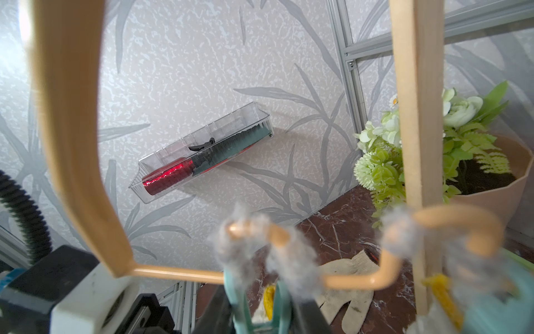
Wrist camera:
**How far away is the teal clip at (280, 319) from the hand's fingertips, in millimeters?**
Looks like 24 mm.

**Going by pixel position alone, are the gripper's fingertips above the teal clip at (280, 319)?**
Yes.

